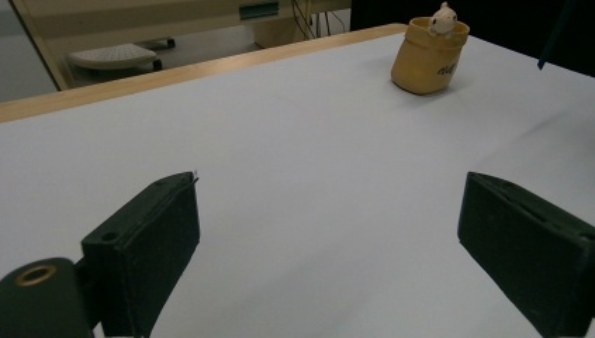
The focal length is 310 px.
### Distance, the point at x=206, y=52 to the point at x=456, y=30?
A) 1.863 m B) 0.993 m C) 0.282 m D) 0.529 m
A

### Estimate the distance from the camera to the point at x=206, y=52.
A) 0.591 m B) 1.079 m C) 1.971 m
C

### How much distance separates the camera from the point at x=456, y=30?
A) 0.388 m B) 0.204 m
A

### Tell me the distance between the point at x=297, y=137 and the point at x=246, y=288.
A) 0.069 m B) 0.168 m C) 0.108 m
B

